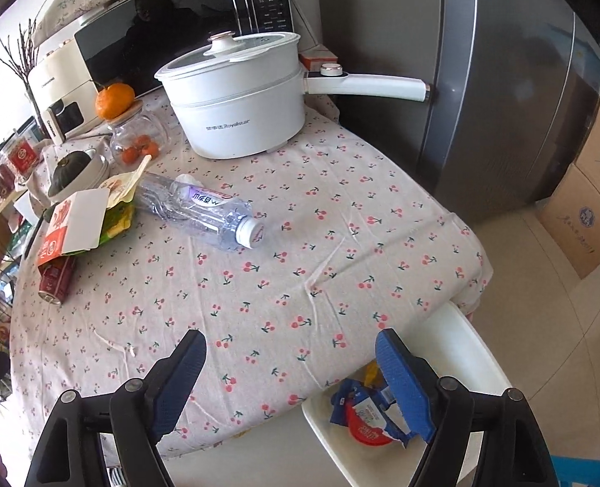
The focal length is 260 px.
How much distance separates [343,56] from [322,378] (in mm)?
764

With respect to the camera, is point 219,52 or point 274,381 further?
point 219,52

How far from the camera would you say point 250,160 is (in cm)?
38.8

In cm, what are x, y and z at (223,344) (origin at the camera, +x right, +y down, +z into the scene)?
(-7.4, 9.6, 22.5)

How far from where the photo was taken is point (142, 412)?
5.4 cm

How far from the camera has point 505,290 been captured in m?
0.527

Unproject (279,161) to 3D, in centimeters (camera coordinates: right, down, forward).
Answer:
(-3.1, -12.6, 37.8)

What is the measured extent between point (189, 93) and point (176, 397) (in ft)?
1.155

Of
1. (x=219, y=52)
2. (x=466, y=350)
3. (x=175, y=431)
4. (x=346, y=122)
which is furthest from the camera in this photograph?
(x=346, y=122)

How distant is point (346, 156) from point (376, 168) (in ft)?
0.168

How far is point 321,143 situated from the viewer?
1.304ft

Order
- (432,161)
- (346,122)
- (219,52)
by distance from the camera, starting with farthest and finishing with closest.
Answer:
(346,122) > (432,161) > (219,52)

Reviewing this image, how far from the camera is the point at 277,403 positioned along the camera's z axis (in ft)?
0.616

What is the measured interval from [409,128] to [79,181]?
670 mm

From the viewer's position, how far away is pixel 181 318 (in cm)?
24.4

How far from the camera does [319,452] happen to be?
374 mm

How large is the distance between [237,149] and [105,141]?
16.07 inches

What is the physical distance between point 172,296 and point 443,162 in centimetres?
47.9

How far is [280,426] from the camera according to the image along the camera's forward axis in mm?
412

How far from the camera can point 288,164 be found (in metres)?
0.372

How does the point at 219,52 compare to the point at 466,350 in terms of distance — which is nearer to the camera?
the point at 466,350

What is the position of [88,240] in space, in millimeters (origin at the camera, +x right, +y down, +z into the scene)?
(-286, -11, 260)

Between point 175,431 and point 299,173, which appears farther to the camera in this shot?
point 299,173
